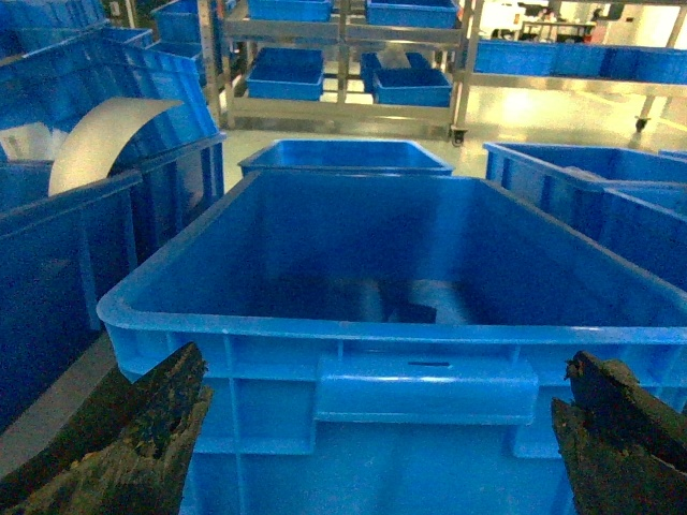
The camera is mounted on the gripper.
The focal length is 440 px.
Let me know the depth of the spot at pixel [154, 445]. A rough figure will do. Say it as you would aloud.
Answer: Seventy-six millimetres.
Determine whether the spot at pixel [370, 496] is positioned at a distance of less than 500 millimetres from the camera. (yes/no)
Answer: Yes.
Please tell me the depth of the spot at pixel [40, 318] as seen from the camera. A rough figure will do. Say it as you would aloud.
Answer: Three hundred ninety millimetres.
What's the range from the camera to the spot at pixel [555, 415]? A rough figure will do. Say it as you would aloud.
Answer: One hundred eleven millimetres.
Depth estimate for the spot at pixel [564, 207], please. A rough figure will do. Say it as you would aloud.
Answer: Six hundred sixty-six millimetres.
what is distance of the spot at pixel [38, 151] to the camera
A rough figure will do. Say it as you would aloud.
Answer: Five hundred ninety-nine millimetres.
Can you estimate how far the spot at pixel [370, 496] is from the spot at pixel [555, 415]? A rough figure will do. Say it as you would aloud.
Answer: One hundred sixty-six millimetres.
